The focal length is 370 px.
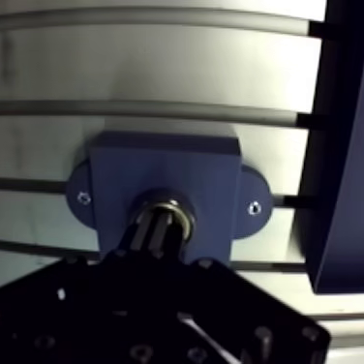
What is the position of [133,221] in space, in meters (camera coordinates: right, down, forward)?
(-0.024, 0.020, 0.181)

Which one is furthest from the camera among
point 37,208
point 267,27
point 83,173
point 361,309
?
point 361,309

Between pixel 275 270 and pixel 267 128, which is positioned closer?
pixel 267 128

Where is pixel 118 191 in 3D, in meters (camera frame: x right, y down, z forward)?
(-0.032, 0.005, 0.186)

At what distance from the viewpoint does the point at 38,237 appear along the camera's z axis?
0.774 feet

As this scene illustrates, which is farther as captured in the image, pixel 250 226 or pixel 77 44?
pixel 250 226

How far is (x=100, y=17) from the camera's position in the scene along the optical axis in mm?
177

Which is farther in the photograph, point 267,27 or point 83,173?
point 83,173

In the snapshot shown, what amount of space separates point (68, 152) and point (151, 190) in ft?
0.196

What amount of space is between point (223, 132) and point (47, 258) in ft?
0.491

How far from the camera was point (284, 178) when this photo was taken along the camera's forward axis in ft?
0.670

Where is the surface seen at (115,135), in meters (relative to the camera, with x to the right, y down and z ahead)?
(-0.034, -0.024, 0.190)

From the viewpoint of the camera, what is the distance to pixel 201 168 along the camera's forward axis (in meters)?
0.178

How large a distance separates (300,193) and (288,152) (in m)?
0.027

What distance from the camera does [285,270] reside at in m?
0.237

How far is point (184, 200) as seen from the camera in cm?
18.1

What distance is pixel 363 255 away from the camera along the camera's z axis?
0.217 m

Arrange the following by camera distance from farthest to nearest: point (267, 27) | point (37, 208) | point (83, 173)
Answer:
point (37, 208)
point (83, 173)
point (267, 27)

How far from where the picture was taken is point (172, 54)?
0.584 ft

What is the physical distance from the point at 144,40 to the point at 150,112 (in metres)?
0.039

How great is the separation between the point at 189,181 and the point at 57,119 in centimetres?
8.3

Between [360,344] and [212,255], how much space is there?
0.558 ft

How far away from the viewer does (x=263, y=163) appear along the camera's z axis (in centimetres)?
20.1
